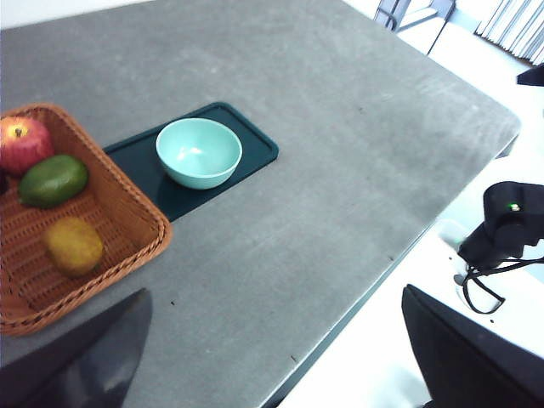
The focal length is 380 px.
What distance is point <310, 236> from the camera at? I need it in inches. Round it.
It's 23 inches away.
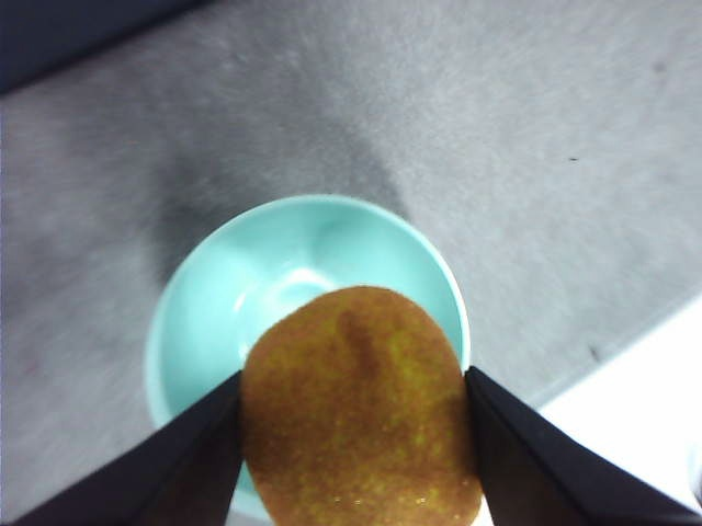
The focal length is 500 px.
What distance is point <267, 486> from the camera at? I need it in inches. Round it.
It's 4 inches away.
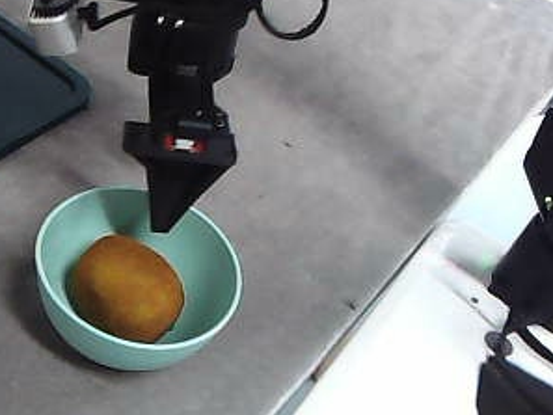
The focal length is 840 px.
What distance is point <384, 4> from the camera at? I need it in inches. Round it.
It's 36 inches away.
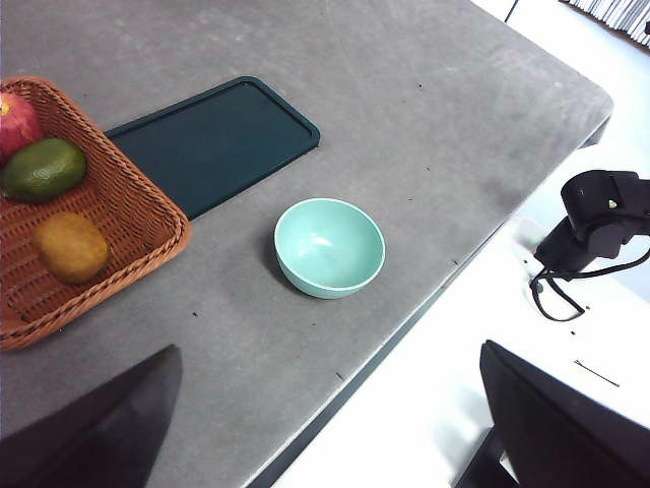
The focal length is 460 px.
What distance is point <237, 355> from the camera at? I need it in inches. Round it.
It's 18 inches away.
